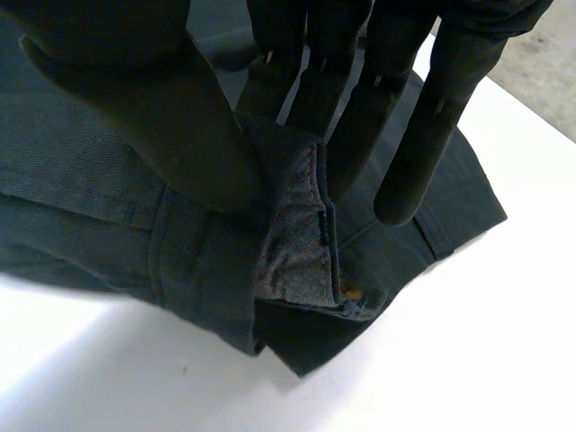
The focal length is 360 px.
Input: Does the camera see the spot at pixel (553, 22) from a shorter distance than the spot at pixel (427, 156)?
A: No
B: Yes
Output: A
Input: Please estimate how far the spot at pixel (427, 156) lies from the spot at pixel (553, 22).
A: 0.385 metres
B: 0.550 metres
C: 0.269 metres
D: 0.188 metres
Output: B
